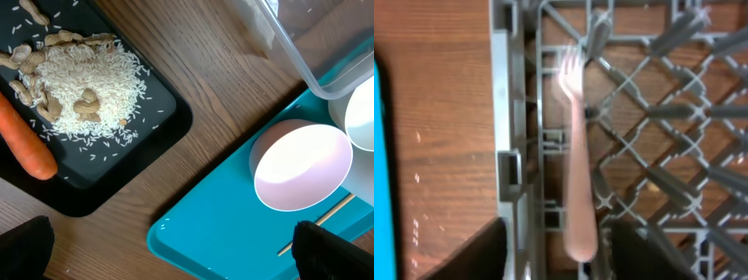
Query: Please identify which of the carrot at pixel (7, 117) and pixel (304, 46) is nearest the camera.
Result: The carrot at pixel (7, 117).
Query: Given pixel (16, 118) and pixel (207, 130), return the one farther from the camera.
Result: Pixel (207, 130).
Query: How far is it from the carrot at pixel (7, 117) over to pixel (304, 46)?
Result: 316 millimeters.
